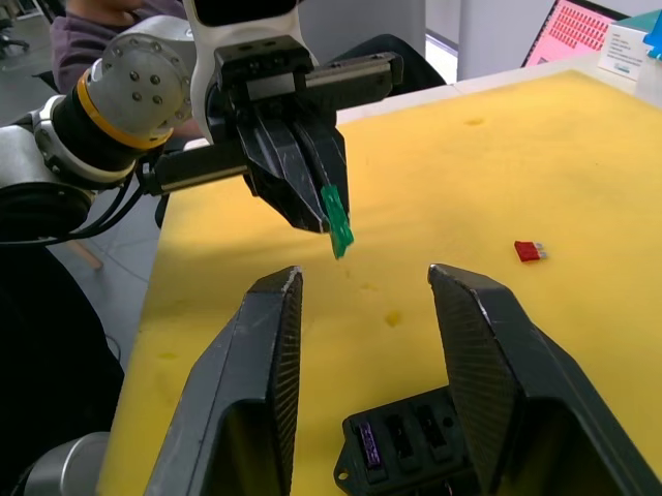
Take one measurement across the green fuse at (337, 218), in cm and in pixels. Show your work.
Real size ≈ 2.3 cm
Endpoints: (330, 184), (345, 253)
Size in the image = √((345 - 330)² + (253 - 184)²) = 71 px
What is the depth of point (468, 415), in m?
0.08
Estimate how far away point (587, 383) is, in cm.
6.0
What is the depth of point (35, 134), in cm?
26.3
